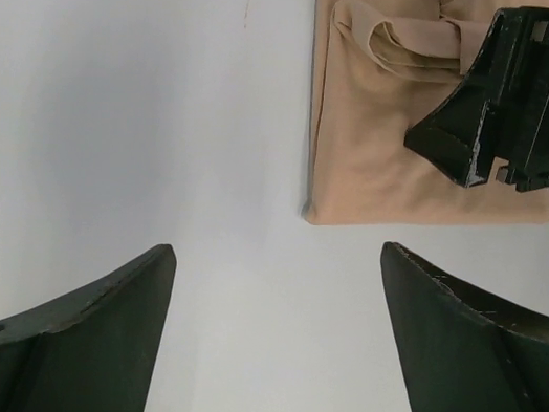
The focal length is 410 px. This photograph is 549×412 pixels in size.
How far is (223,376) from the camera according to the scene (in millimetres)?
308

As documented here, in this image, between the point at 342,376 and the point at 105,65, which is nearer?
the point at 105,65

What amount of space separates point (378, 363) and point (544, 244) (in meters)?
0.195

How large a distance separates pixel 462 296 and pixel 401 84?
0.257 meters

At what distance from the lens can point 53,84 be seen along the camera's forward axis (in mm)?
261

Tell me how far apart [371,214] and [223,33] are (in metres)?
0.172

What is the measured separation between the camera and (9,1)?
251 millimetres

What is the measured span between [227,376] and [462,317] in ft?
0.852

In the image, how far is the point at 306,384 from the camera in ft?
1.070

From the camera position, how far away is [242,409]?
0.314 m

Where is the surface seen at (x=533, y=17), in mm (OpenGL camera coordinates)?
(132, 96, -203)

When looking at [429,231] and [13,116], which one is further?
[429,231]

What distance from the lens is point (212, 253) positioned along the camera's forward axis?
296 mm

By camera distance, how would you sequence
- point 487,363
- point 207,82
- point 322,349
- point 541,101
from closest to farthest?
point 487,363
point 541,101
point 207,82
point 322,349

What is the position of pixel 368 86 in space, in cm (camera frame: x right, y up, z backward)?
(7.2, 9.1, -31.1)

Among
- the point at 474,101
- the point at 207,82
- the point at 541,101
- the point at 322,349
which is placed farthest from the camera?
the point at 322,349

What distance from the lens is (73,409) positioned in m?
0.078

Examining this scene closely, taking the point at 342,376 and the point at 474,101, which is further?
the point at 342,376

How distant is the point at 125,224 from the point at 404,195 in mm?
213

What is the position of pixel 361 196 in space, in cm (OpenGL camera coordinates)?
(6.8, 0.7, -31.8)

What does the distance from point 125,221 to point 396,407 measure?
0.900 feet

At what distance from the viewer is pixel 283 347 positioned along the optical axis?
31.8cm

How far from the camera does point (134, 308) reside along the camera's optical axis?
0.109 m
